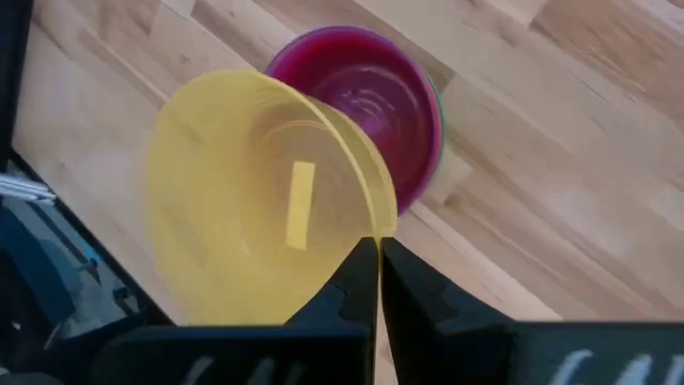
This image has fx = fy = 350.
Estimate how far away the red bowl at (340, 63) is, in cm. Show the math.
True size ≈ 11.6 cm
Opposite edges: (307, 33), (435, 167)
Size in pixels = √((435 − 307)² + (167 − 33)²) = 185 px
Distance from the camera = focal length × true size / size in pixels = 350 × 11.6 / 185 = 21.9 cm
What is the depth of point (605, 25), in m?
0.20
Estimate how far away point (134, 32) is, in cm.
34.8
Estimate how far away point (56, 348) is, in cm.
128.2
